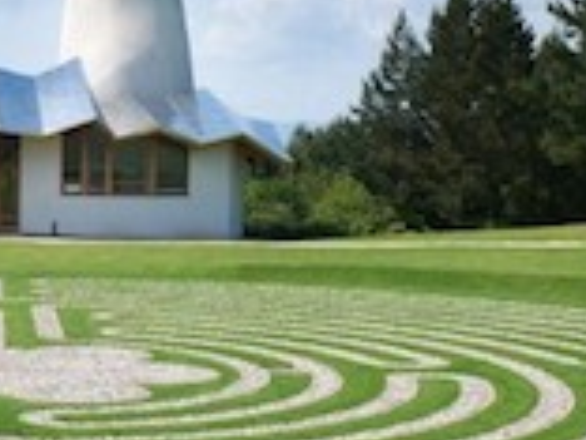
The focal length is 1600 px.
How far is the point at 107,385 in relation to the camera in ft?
78.9

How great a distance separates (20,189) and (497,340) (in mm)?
43558

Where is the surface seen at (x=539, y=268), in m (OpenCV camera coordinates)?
(6.66, 1.38, 46.82)

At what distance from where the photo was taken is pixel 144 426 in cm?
2082

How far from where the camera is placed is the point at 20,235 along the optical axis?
71.3m

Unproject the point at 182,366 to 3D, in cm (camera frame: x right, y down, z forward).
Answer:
(-182, 240, 2633)

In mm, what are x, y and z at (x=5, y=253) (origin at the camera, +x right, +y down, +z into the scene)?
(-9534, 1121, 52773)

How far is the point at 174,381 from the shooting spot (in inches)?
973

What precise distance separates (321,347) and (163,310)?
767cm

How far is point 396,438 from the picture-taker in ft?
67.3

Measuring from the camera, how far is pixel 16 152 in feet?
235

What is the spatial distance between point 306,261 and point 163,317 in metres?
16.2

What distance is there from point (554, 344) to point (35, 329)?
31.8 feet

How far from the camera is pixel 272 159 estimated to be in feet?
251

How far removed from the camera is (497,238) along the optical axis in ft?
228

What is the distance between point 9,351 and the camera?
90.5 feet

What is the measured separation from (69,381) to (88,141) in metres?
48.0

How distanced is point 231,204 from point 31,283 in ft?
103
